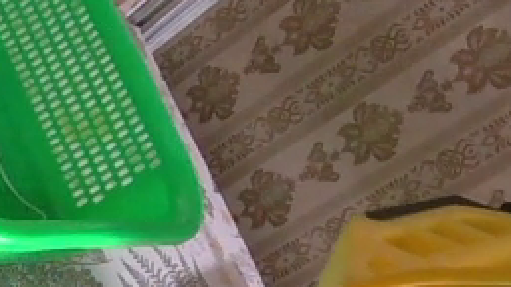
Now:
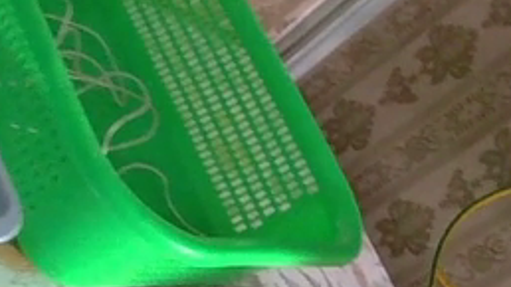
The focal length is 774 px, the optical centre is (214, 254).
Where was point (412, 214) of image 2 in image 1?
[273, 185]
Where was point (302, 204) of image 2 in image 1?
[143, 180]
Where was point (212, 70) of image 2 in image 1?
[56, 35]
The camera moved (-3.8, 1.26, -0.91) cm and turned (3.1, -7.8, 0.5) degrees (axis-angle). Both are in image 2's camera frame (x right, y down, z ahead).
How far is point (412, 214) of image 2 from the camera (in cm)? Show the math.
Same point in image 1: (273, 185)
Lens distortion: small
Corrected for the turn = (273, 185) rotated by (-3.1, 7.8, -0.5) degrees = (380, 225)
Disparity in x = 380 − 412 = -32 px
Pixels from centre = 380 − 214 = 166 px
Depth = (focal length × move right − pixels from centre × move ahead) ÷ disparity = (774 × (-3.8) − 166 × (-0.91)) ÷ (-32) = (-2941.2 − (-151.06)) ÷ (-32) = -2790.14 ÷ (-32) = 87.2 cm
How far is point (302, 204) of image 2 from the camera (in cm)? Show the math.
Same point in image 1: (143, 180)
Lens distortion: small
Corrected for the turn = (143, 180) rotated by (-3.1, 7.8, -0.5) degrees = (248, 222)
Disparity in x = 248 − 302 = -54 px
Pixels from centre = 248 − 214 = 34 px
Depth = (focal length × move right − pixels from centre × move ahead) ÷ disparity = (774 × (-3.8) − 34 × (-0.91)) ÷ (-54) = (-2941.2 − (-30.94)) ÷ (-54) = -2910.26 ÷ (-54) = 53.9 cm
